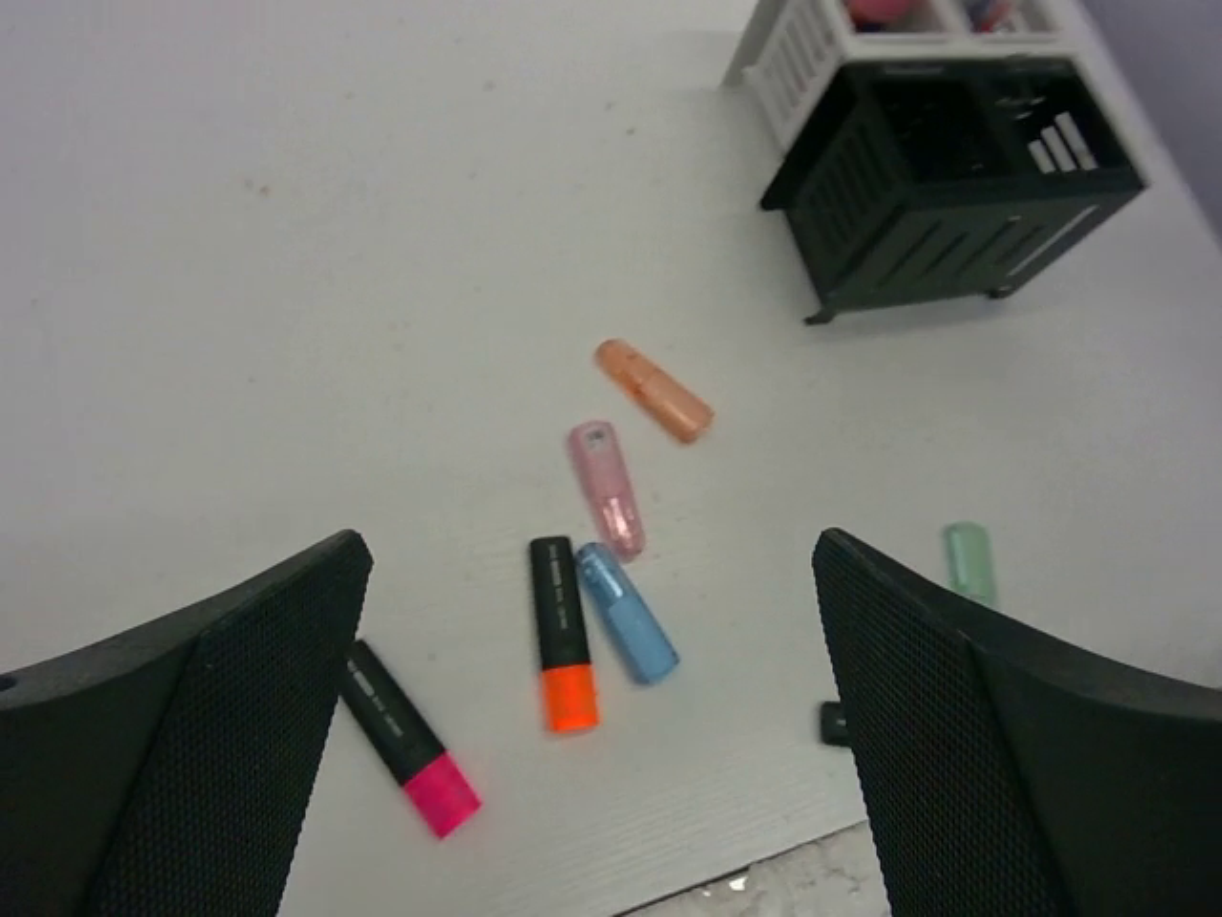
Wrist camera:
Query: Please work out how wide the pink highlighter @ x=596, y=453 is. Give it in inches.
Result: 1.1in
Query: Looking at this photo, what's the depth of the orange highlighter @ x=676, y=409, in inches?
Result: 18.4in
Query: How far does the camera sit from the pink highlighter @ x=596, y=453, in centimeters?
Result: 44.5cm
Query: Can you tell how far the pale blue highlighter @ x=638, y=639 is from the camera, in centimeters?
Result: 41.1cm
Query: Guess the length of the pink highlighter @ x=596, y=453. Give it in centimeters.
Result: 8.5cm
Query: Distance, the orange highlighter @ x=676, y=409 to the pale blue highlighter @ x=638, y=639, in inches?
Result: 5.7in
